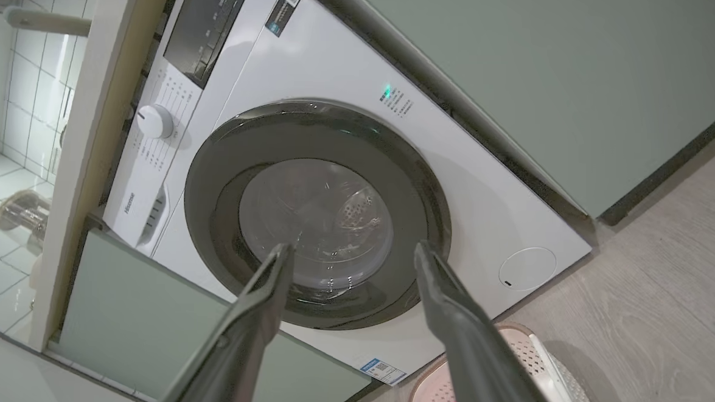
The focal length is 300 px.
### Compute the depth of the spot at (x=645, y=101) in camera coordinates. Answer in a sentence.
Seen from the camera, the spot at (x=645, y=101) lies at a depth of 45.5 cm.

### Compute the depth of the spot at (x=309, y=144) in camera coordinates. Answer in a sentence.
Seen from the camera, the spot at (x=309, y=144) lies at a depth of 46.1 cm.

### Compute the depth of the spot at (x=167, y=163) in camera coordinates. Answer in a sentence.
Seen from the camera, the spot at (x=167, y=163) lies at a depth of 52.4 cm.

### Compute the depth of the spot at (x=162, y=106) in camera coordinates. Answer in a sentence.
Seen from the camera, the spot at (x=162, y=106) lies at a depth of 48.5 cm.

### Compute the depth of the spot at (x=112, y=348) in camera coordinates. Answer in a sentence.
Seen from the camera, the spot at (x=112, y=348) lies at a depth of 76.8 cm.

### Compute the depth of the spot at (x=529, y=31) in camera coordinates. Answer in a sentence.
Seen from the camera, the spot at (x=529, y=31) lies at a depth of 41.8 cm.

